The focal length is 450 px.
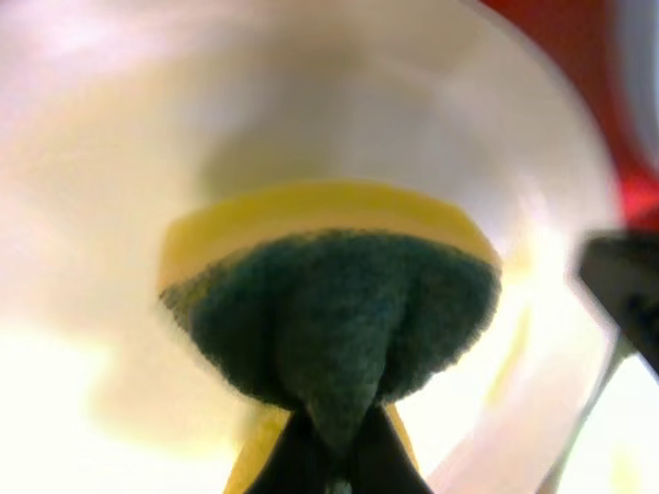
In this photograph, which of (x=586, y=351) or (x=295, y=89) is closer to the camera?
(x=295, y=89)

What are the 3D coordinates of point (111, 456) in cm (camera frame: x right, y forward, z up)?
(-5.4, 11.2, -5.2)

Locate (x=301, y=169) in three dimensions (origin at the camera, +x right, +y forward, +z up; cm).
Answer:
(-0.6, 10.1, 1.8)

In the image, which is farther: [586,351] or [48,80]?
[586,351]

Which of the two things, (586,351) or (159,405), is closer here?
(159,405)

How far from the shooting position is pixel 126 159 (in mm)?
90

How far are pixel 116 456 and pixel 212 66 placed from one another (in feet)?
0.32

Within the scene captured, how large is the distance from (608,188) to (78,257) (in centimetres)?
14.4

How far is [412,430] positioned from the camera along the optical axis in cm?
14.2

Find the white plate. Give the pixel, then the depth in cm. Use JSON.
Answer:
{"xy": [69, 206], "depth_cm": 8.9}

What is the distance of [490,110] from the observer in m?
0.11

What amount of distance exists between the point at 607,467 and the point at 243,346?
0.597 feet

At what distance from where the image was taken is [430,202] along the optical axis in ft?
0.37

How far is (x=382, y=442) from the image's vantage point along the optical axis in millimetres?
69

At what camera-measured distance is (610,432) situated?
17.2cm

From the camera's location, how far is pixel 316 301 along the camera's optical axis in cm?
7.0

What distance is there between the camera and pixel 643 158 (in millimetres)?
132

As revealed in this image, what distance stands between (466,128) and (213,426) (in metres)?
0.10
